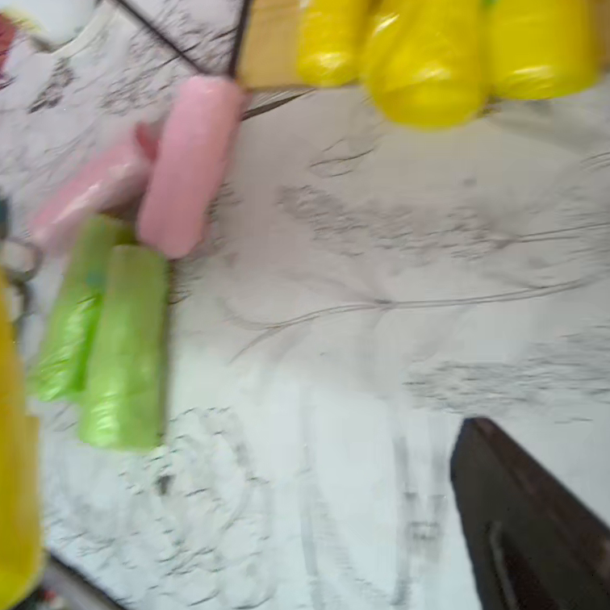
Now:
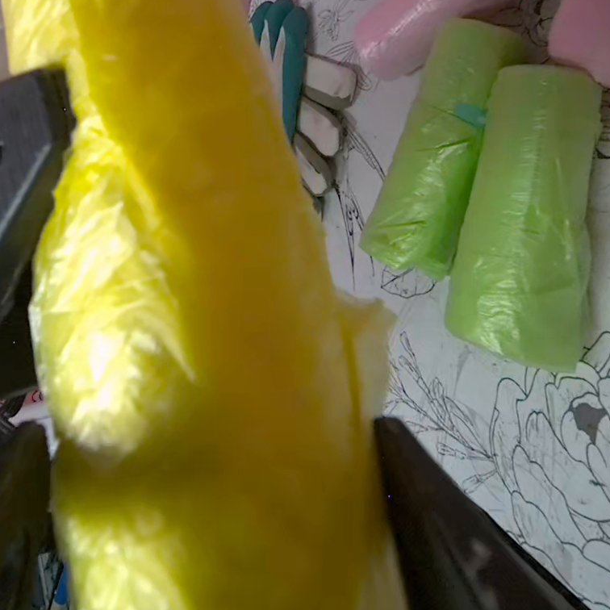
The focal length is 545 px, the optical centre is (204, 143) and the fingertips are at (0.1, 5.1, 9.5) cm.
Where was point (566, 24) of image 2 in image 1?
[146, 222]
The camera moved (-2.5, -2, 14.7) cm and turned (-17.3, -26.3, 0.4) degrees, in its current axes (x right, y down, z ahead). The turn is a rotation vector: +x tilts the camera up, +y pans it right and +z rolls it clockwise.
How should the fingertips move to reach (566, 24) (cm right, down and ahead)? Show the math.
Same point in image 1: (146, 222)
Lens distortion: small
Corrected for the turn = (146, 222) rotated by (17.3, 26.3, -0.4) degrees = (407, 52)
Shift in x = 407 − 566 = -159 px
Pixels from centre = 407 − 204 = 203 px
Depth = (focal length × move right − pixels from centre × move ahead) / shift = (545 × (-2.5) − 203 × 14.7) / (-159) = (-1362.5 − 2984.1) / (-159) = -4346.6 / (-159) = 27.3 cm
Right of the camera ≈ 18.2 cm
Down from the camera ≈ -5.6 cm
From the fingertips = (right, down, depth) − fingertips = (18.2, -5.6, 27.3) − (0.1, 5.1, 9.5) = (18.1, -10.7, 17.8) cm
Between the fingers? no
